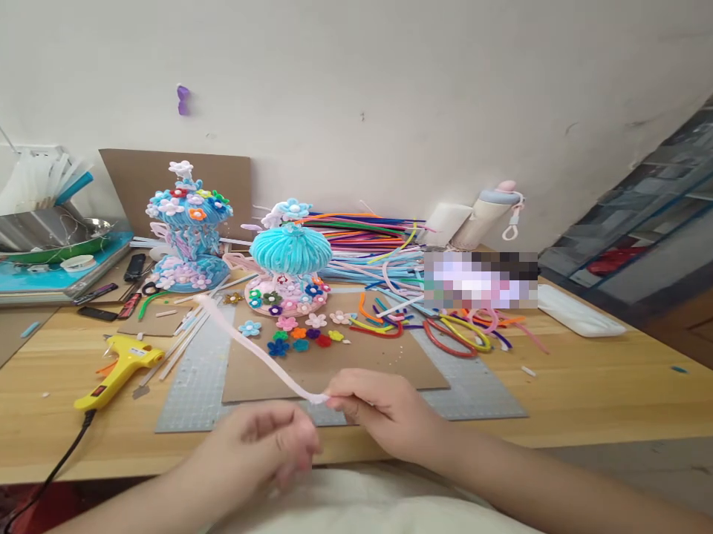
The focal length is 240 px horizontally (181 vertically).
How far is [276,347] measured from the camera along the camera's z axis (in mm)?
340

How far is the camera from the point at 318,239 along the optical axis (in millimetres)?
308

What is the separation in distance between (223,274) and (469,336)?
0.48m

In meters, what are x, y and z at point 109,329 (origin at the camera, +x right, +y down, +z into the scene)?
(-0.409, 0.142, 0.298)

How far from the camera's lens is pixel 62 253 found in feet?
0.99

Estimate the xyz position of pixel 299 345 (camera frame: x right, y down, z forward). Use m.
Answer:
(-0.088, 0.162, 0.357)

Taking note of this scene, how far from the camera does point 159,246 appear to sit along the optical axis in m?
0.45

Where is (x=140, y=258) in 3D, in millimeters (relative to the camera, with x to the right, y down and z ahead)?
(-491, -27, 430)

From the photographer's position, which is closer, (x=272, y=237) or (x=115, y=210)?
(x=272, y=237)

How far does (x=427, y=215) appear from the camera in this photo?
0.74m

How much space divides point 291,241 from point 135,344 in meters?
0.31

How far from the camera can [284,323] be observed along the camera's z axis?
15.21 inches

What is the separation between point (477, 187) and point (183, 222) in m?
0.72

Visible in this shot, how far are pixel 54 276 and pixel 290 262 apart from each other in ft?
1.63

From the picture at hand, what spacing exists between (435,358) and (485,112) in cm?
68.5

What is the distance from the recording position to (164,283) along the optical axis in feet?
1.26

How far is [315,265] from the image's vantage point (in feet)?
0.95

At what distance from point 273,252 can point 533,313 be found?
0.53 metres

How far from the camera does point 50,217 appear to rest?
1.015ft
